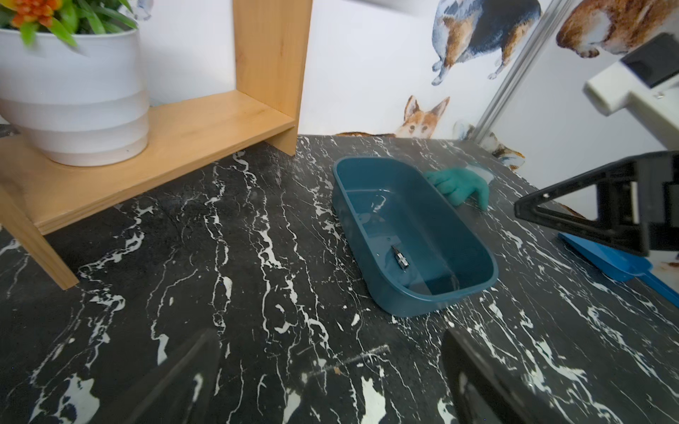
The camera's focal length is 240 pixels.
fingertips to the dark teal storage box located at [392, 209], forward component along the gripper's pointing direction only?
About 31.1cm
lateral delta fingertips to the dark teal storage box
Right: 10.7cm
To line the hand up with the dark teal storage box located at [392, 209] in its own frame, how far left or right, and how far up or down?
Right: 10.7cm, then down: 10.6cm
